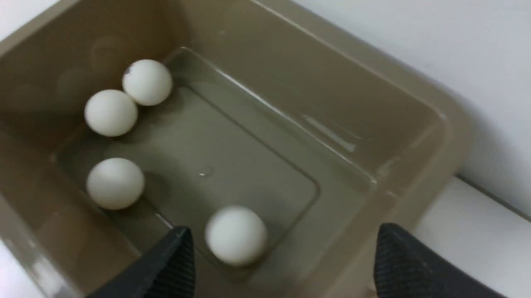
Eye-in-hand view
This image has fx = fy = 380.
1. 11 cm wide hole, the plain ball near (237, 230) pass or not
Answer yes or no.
Yes.
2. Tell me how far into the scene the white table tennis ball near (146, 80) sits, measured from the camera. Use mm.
~327 mm.
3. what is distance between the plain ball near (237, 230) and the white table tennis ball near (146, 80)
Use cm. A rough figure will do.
~16 cm.
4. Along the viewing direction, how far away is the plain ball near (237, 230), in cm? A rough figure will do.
~26 cm.
